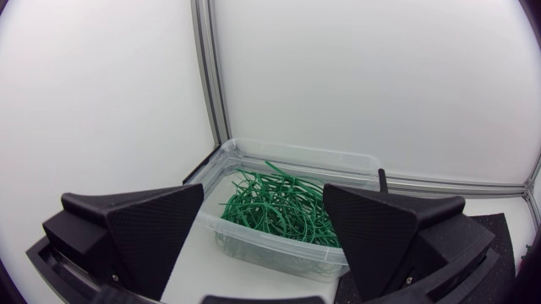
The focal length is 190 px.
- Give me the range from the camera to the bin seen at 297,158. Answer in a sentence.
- It's roughly 339 millimeters from the lens.
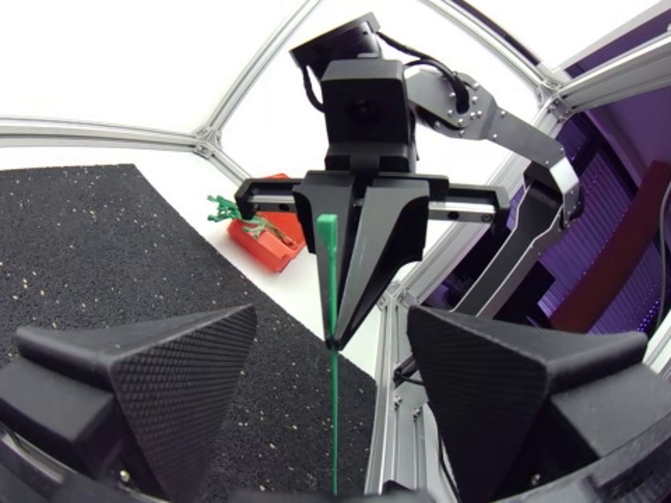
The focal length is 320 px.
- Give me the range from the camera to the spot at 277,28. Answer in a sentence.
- It's roughly 723 millimeters from the lens.
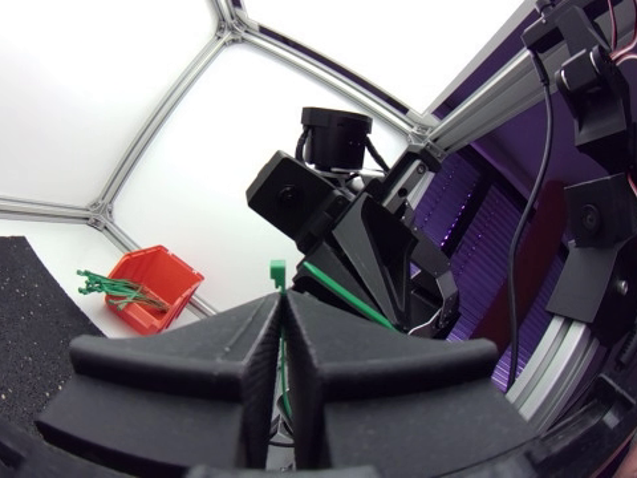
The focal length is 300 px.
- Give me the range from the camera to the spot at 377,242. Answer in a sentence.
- It's roughly 180 millimeters from the lens.
